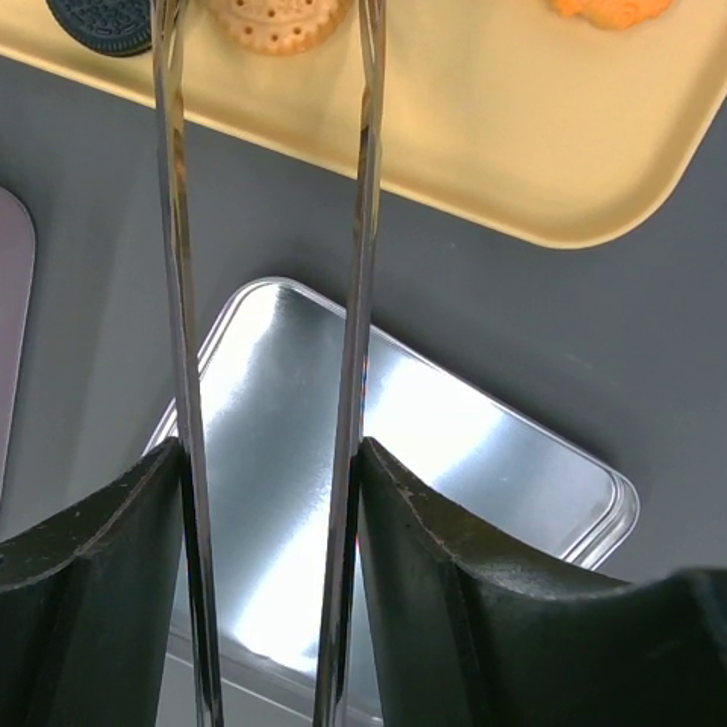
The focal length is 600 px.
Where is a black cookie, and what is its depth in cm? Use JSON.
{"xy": [108, 26], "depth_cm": 18.9}
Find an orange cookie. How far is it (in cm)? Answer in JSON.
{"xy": [265, 26], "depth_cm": 18.7}
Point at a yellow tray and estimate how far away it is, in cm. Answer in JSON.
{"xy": [542, 127], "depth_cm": 19.9}
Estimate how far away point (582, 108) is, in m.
0.196
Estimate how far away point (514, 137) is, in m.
0.200
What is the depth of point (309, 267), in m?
0.224
